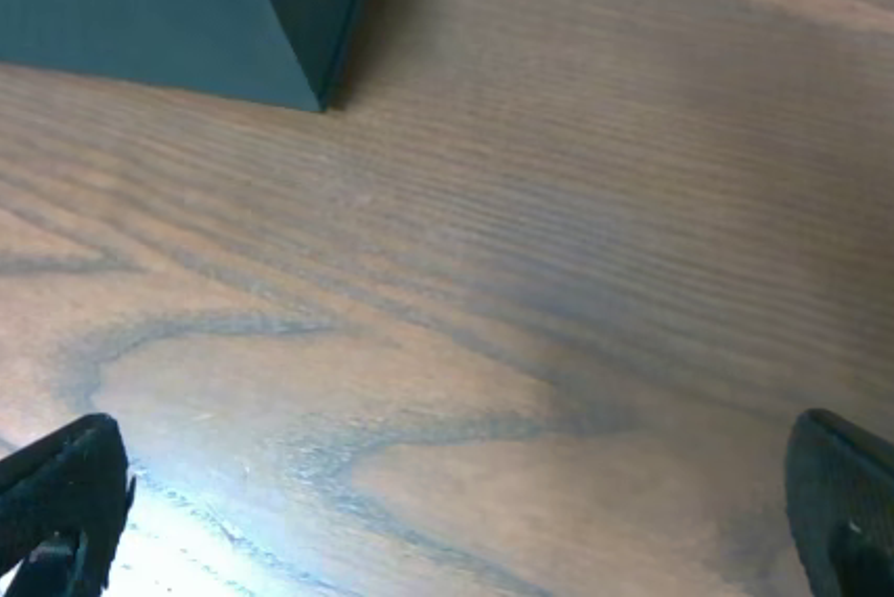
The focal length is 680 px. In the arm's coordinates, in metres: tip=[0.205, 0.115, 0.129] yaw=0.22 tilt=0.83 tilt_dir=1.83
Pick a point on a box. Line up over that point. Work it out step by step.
Box: pixel (97, 1)
Where the gripper would land: (466, 488)
Error right in the picture ≈ -0.121 m
Error up in the picture ≈ 0.148 m
Picture right, in the arm's axes = (cos(yaw), sin(yaw)) = (cos(0.22), sin(0.22)) = (0.976, 0.218)
Picture up, in the arm's axes = (-sin(yaw), cos(yaw)) = (-0.218, 0.976)
Move = error right · picture right + error up · picture up = -0.121 · (0.976, 0.218) + 0.148 · (-0.218, 0.976) = (-0.150, 0.118) m
Target = tip + move = (0.205, 0.115) + (-0.150, 0.118) = (0.055, 0.233) m
Distance to move = √((-0.150)² + 0.118²) = 0.191 m
Lined up before the move (within 0.02 m)? 0.191 ≥ 0.02, so no
